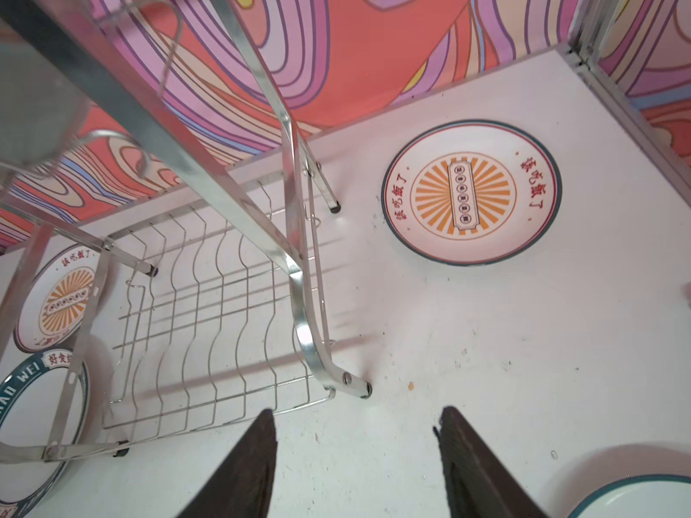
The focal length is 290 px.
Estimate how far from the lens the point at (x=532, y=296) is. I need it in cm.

29.5 centimetres

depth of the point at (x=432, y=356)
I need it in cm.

30.1 centimetres

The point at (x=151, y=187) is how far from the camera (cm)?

58.6 centimetres

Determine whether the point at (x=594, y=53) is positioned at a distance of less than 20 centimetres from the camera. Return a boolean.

False

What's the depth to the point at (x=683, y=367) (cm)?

23.9 centimetres

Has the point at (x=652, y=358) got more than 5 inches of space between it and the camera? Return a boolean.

True

